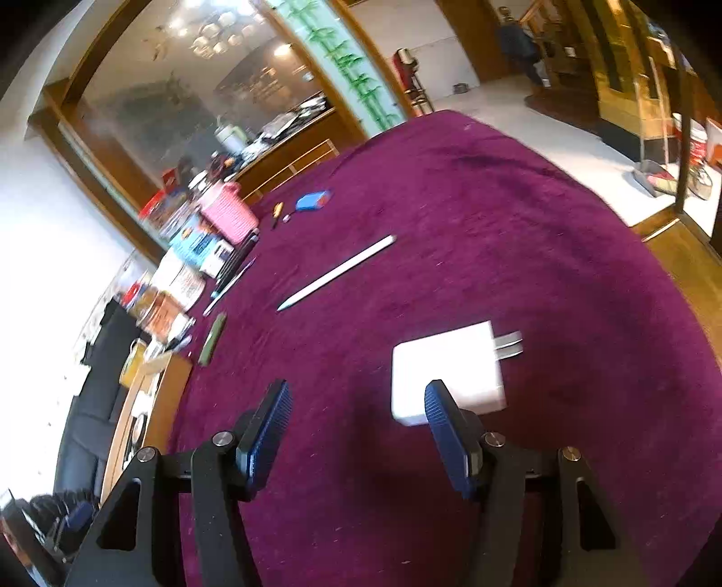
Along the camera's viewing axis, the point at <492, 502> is 0.049m out.
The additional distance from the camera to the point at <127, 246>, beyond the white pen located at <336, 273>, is 1.189m.
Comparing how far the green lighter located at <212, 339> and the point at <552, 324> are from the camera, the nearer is the point at <552, 324>.
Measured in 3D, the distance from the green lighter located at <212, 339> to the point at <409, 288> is 0.279m.
